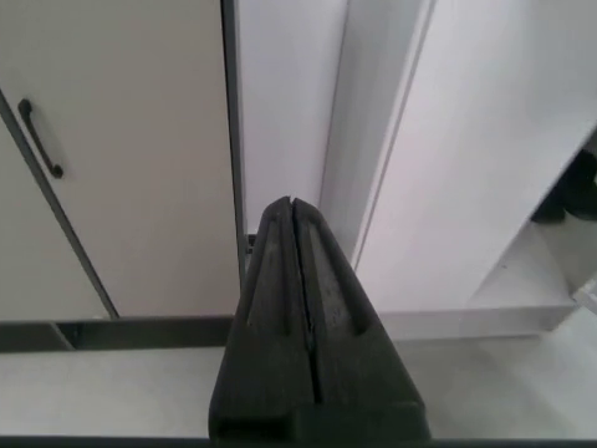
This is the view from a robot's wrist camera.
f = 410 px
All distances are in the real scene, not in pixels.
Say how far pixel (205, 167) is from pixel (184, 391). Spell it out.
five hundred eighty-five millimetres
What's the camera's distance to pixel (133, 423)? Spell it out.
eight hundred twenty-four millimetres
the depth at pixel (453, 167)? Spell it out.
five hundred seventy-five millimetres
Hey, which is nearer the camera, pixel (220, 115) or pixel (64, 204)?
pixel (220, 115)
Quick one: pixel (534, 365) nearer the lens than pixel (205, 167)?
no
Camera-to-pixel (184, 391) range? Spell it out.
eight hundred seventy-five millimetres
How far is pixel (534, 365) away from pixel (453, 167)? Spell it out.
six hundred seventy-nine millimetres
